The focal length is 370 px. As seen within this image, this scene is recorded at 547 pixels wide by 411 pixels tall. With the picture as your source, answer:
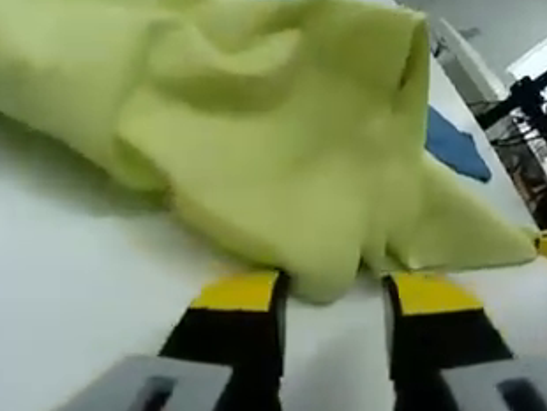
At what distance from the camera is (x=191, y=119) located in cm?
11.5

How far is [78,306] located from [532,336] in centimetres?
36.1

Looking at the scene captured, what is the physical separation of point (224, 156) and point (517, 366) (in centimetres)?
10.2

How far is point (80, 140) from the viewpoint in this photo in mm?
93

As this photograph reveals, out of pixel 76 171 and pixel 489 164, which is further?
pixel 489 164

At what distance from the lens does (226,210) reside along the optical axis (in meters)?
0.117

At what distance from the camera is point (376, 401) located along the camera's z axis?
12.8 centimetres

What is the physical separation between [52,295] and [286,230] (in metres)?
0.077

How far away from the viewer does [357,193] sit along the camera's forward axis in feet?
0.461

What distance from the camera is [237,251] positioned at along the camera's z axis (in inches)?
4.75

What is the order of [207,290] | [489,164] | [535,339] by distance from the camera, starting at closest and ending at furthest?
[207,290], [535,339], [489,164]

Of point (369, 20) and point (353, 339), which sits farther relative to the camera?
point (353, 339)

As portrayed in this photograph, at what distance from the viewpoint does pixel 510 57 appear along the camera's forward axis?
357.0 cm

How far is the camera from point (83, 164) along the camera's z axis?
0.327 feet

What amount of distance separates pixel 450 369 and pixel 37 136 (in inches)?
4.75

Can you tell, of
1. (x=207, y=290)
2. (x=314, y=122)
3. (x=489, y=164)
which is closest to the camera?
(x=207, y=290)

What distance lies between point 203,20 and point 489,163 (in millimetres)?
512

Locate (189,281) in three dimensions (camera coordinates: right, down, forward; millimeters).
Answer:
(-25, 24, 109)

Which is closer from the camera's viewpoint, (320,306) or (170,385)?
(170,385)

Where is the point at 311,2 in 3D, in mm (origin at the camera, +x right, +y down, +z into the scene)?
(12, -73, 119)

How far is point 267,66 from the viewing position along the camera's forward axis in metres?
0.124

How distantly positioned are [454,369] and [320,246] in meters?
0.068

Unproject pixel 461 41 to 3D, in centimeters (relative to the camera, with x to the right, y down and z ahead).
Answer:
(112.0, -95.2, 185.7)
